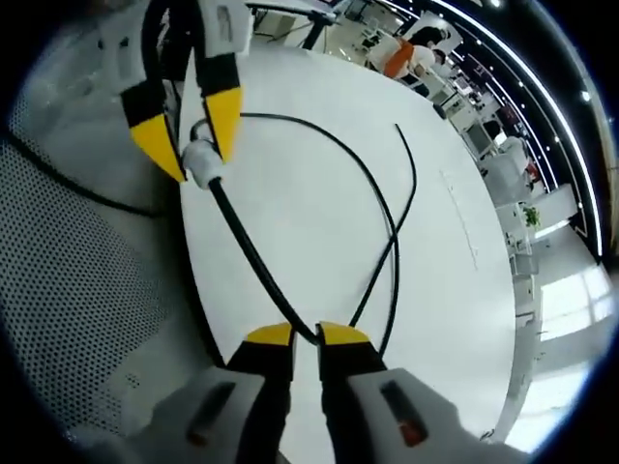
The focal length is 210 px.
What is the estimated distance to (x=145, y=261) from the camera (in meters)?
0.146

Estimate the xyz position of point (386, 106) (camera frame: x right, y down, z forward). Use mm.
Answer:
(203, -341, 440)

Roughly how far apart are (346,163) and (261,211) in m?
0.154

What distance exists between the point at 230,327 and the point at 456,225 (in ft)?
1.631

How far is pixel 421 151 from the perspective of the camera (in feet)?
1.410

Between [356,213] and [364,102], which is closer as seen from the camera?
[356,213]

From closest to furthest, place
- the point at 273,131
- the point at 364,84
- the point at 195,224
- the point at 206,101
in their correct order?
the point at 206,101 < the point at 195,224 < the point at 273,131 < the point at 364,84

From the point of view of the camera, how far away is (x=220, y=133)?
0.317 ft

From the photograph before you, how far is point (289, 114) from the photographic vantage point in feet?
0.908

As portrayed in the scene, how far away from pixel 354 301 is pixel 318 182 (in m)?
0.152

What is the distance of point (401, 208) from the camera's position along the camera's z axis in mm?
312

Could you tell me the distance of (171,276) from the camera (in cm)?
16.0

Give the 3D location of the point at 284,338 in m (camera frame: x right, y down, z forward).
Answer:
(-0.012, 0.048, 0.086)

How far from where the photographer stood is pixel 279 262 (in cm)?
20.2

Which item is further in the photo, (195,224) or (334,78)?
(334,78)

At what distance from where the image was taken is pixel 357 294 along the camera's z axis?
228 millimetres

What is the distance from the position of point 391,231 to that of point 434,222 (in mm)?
145
